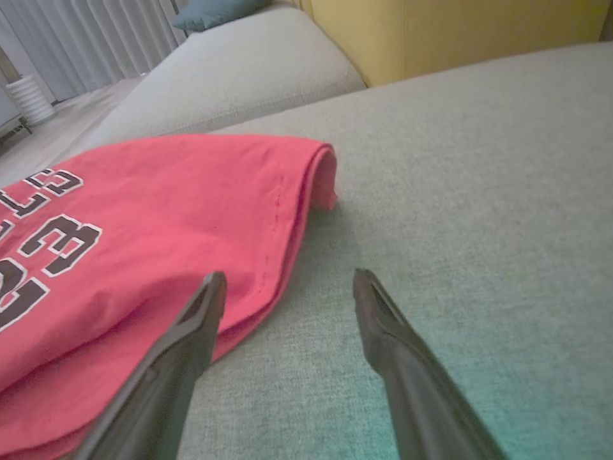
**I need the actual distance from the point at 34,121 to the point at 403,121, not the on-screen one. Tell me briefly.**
Around 357.6 centimetres.

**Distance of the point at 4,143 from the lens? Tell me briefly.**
Maybe 246.4 centimetres.

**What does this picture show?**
A gripper's two dark fingers reach over a grey upholstered seat where a piece of pinkish-red clothing with black, white-edged lettering lies, with a yellow cushion or backrest behind.

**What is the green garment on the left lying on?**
The garment is pinkish-red, not green; it lies on a grey fabric seat.

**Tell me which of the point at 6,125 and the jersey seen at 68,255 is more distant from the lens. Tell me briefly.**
Probably the point at 6,125.

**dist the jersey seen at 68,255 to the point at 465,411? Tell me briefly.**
21.7 centimetres

